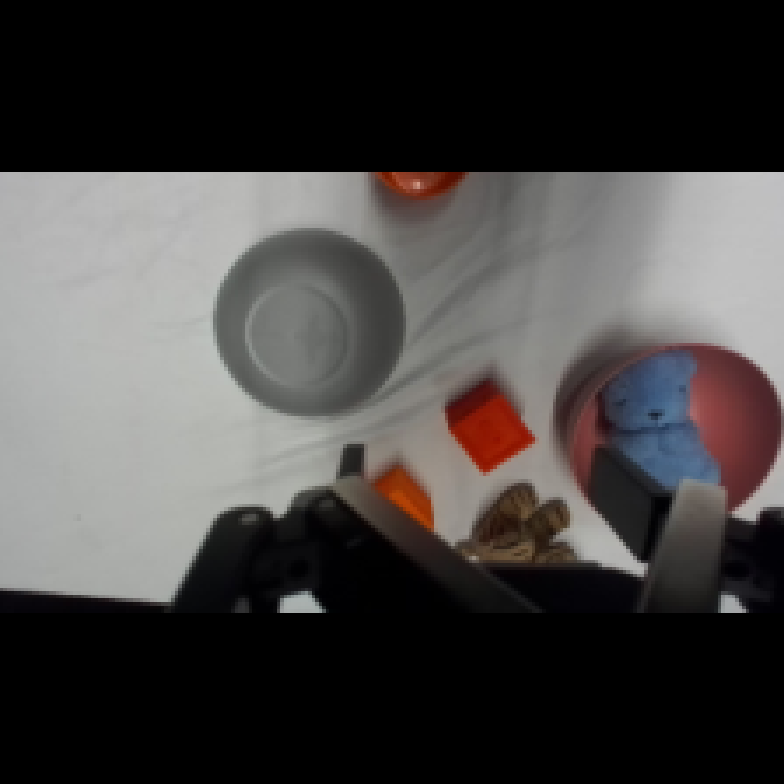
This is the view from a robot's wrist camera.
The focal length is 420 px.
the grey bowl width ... 161mm.
